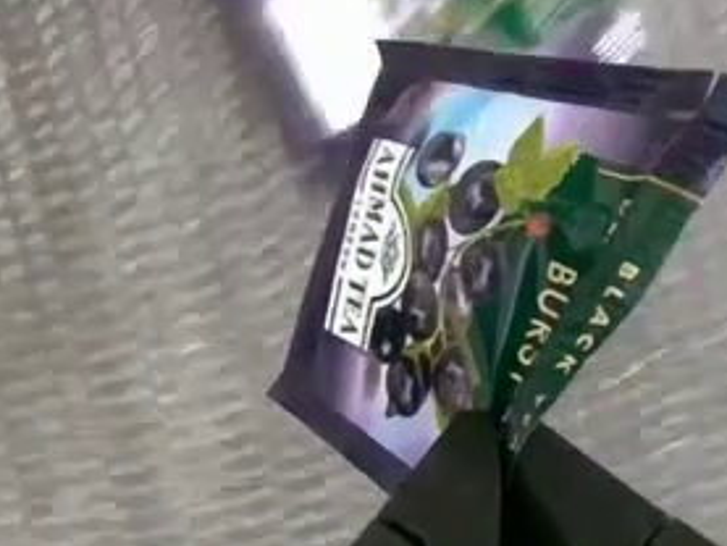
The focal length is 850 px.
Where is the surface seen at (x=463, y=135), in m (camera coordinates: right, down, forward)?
(0.015, -0.020, 0.127)

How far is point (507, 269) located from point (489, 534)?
47mm

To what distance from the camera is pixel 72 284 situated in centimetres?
19.8

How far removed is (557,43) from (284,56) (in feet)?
0.199

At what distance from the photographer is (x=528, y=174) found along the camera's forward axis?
0.113m

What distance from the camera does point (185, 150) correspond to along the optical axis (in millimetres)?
195

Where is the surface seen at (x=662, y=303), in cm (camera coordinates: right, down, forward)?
(6.7, 0.7, 18.6)

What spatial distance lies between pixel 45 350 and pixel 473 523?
0.151 metres

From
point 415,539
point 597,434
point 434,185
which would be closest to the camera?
point 415,539

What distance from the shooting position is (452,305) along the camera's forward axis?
0.117 metres

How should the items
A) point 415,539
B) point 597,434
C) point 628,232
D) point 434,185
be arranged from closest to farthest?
point 415,539 < point 628,232 < point 434,185 < point 597,434

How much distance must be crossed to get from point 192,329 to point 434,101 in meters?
0.088

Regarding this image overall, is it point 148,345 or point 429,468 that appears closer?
point 429,468

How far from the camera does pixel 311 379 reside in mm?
142

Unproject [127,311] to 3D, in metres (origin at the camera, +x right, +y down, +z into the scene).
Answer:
(-0.053, 0.009, 0.197)

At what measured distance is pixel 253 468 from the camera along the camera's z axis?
19.4 centimetres

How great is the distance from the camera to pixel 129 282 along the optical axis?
0.646 feet

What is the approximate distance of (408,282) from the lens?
12.7 cm

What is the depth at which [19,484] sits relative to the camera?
0.200 meters

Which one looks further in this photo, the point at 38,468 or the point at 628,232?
the point at 38,468

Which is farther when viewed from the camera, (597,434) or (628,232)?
(597,434)

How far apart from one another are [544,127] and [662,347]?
0.090m
